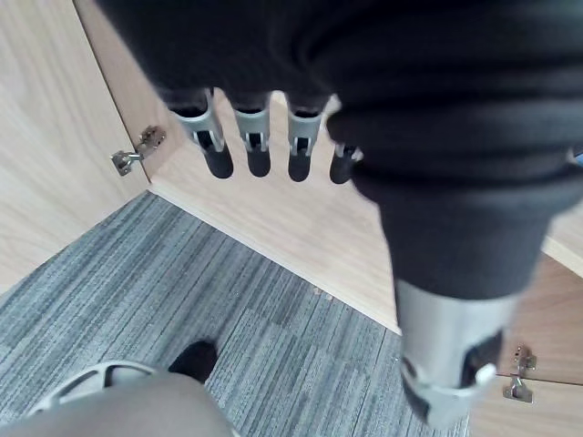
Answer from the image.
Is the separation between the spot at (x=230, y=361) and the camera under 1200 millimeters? yes
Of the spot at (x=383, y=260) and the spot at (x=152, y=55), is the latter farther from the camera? no
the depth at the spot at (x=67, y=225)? 444 millimeters
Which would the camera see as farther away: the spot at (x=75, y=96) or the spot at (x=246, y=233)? the spot at (x=246, y=233)
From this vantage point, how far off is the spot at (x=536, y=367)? 501 millimeters
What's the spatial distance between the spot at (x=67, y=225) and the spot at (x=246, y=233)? 292 millimeters
